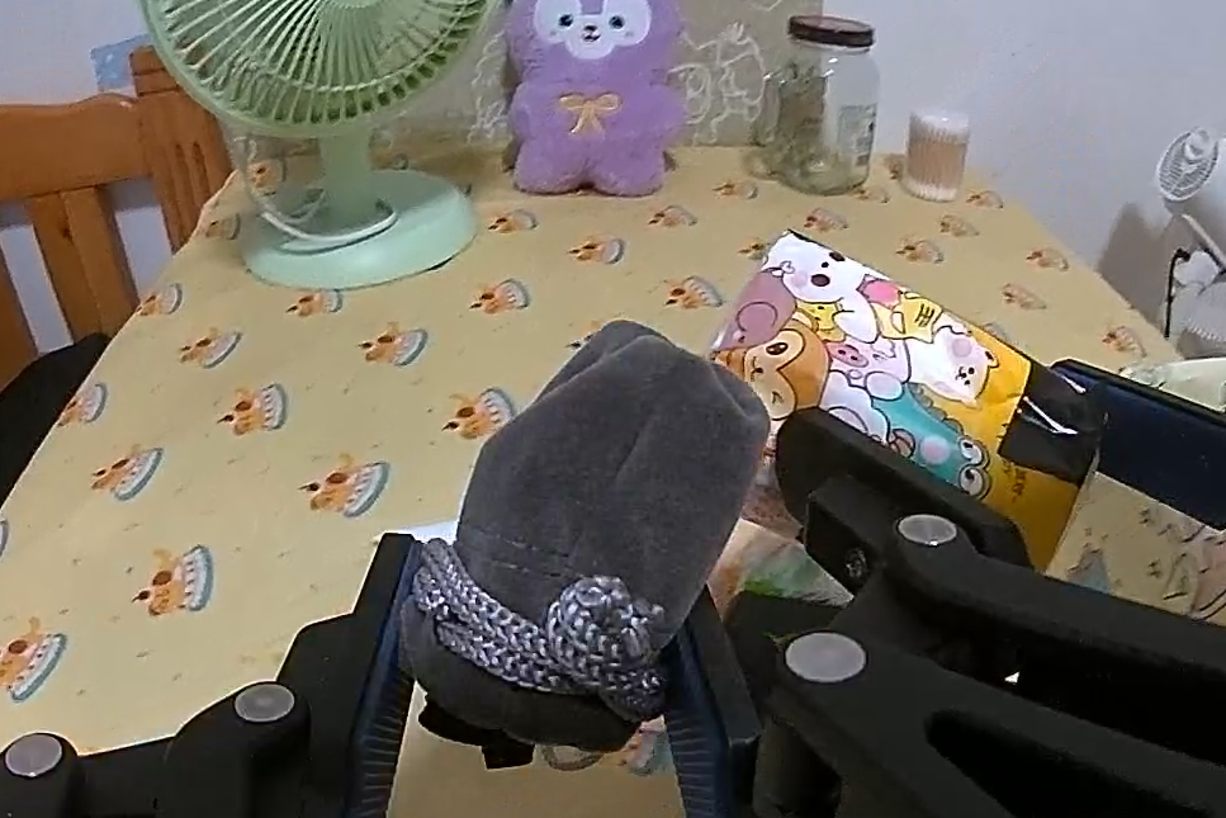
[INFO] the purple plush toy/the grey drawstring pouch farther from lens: the purple plush toy
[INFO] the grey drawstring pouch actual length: 2.0 inches
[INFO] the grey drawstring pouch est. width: 1.2 inches
